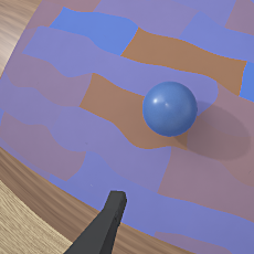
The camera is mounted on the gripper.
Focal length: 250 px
distance from camera to the ball at (169, 108)? 22.3 centimeters
distance from camera to the spot at (83, 216)? 29.8 centimeters
distance from camera to the spot at (221, 43)? 27.2 centimeters
distance from camera to the spot at (67, 84)? 32.9 centimeters
distance from camera to the spot at (203, 57)? 27.6 centimeters
distance from camera to the spot at (231, 202)? 24.4 centimeters
What distance is the spot at (78, 84) from the camera at? 32.3 centimeters
